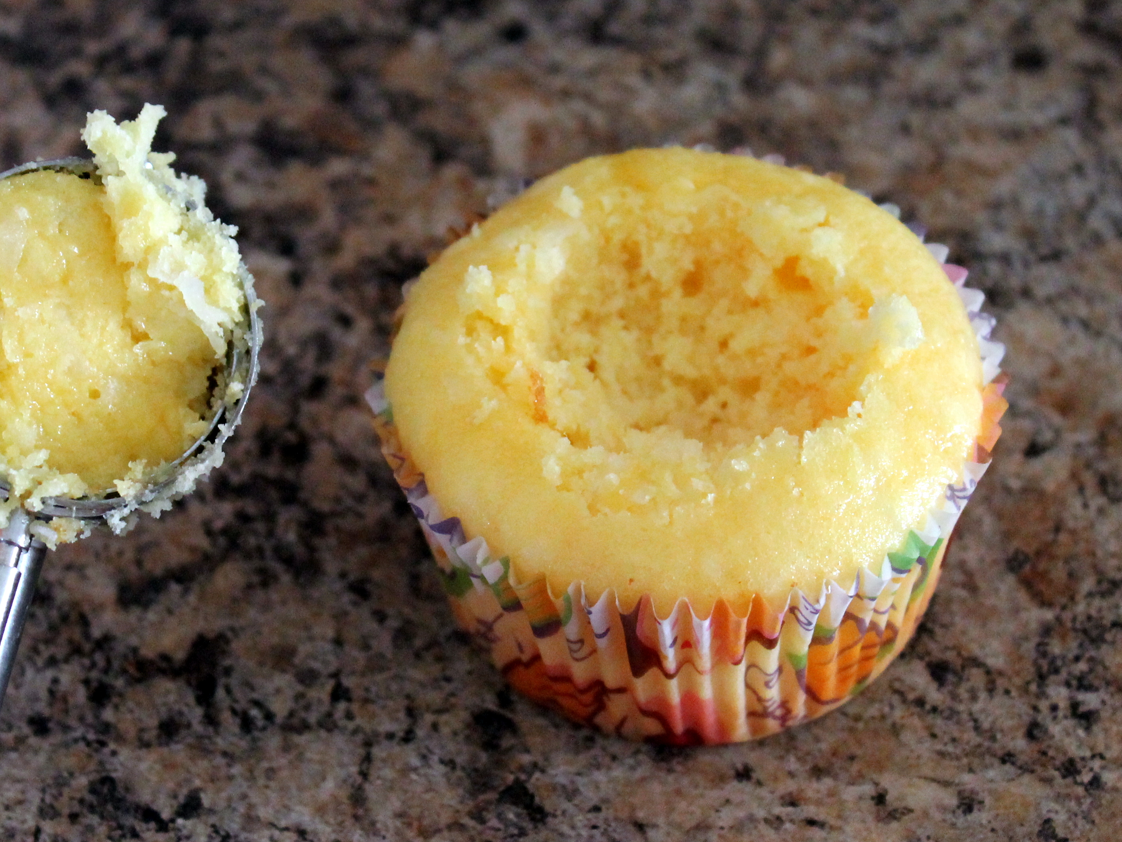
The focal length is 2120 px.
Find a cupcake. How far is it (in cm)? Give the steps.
Position in the image: (689, 436)
Endpoints: (386, 447), (997, 430)
Apparent span = √((997 - 386)² + (447 - 430)²) = 611 px
Actual span ≈ 7.0 cm
Depth = focal length · actual span / apparent span = 2120 · 7.0 / 611 = 24.3 cm
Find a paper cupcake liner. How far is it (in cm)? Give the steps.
Position in the image: (687, 643)
Endpoints: (480, 643), (940, 570)
Apparent span = √((940 - 480)² + (643 - 570)²) = 466 px
Actual span ≈ 5.4 cm
Depth = focal length · actual span / apparent span = 2120 · 5.4 / 466 = 24.6 cm
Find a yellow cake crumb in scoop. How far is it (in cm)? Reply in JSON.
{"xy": [76, 329], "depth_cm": 23.3}
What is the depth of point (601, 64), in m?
0.32
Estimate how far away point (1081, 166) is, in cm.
30.5
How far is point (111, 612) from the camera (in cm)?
27.2
